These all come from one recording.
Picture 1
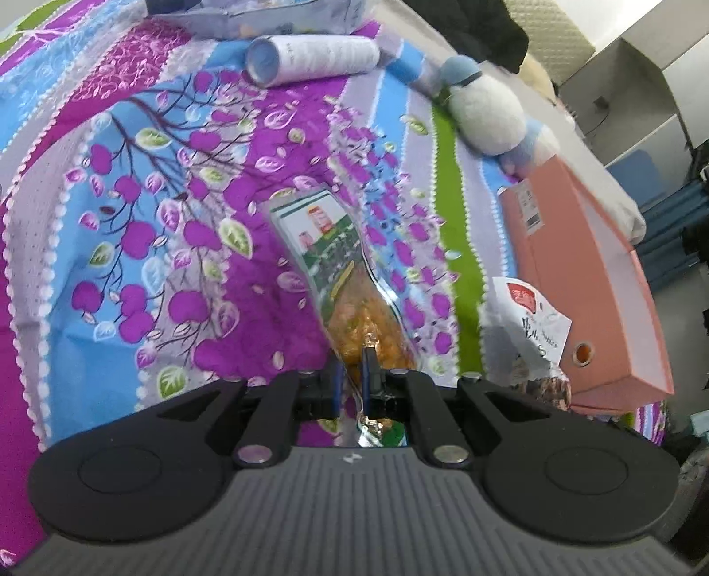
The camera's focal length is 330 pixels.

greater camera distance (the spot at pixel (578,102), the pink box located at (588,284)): The spot at pixel (578,102).
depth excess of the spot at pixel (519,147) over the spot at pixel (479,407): 15.1 inches.
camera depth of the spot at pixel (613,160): 59.2 inches.
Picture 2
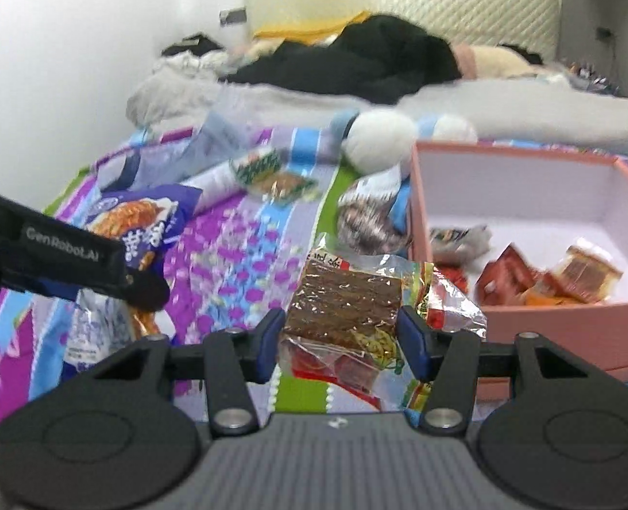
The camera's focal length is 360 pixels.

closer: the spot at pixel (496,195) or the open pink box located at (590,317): The open pink box located at (590,317).
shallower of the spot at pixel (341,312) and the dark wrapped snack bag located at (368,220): The spot at pixel (341,312).
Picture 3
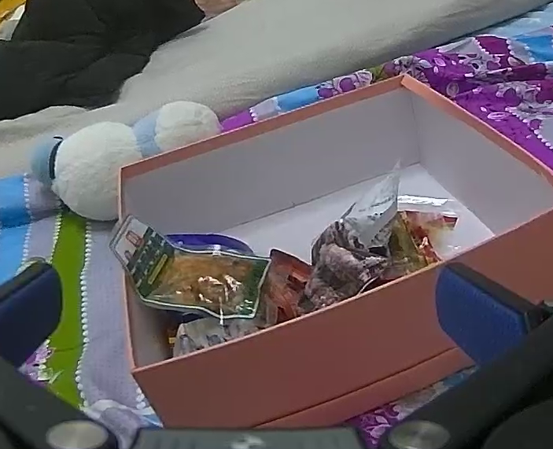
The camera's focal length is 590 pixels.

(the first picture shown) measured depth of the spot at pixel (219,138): 8.8 inches.
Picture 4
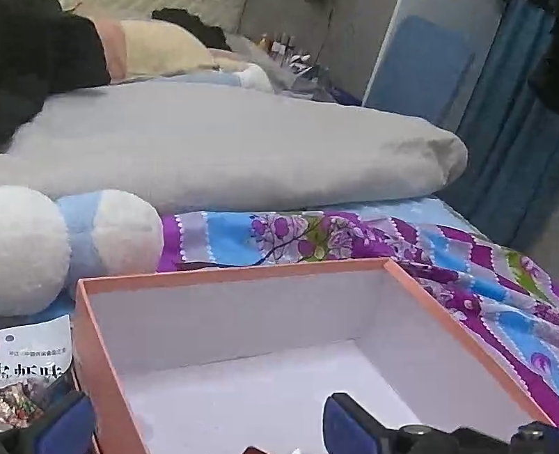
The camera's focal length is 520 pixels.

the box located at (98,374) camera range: 13.0 inches.
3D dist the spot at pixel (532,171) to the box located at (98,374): 93.6 inches.
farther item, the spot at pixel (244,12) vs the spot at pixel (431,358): The spot at pixel (244,12).
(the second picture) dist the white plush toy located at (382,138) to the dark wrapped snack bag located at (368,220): 7.2 inches.
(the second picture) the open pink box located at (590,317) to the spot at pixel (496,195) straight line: 11.9 inches.
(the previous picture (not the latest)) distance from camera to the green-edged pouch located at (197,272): 19.6 inches.
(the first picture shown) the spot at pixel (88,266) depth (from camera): 5.2 inches.
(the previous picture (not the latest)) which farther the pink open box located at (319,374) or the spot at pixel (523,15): The spot at pixel (523,15).
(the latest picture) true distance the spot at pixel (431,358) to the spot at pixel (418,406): 2.3 inches.
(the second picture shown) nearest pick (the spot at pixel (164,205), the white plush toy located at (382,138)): The spot at pixel (164,205).
